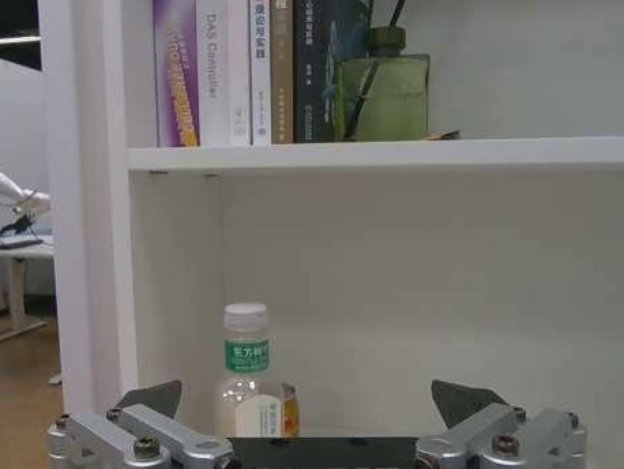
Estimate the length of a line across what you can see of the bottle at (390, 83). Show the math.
True size ≈ 8.4 cm
Edges: (339, 82), (427, 85)
Size in the image = √((427 - 339)² + (85 - 82)²) = 88 px
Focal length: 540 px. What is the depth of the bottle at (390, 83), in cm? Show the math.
Distance from the camera = focal length · true size / size in the image = 540 · 8.4 / 88 = 51.5 cm
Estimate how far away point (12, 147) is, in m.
4.613
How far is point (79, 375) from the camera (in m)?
0.795
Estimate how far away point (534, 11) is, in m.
0.585
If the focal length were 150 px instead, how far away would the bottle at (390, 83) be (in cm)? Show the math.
Distance from the camera = focal length · true size / size in the image = 150 · 8.4 / 88 = 14.3 cm
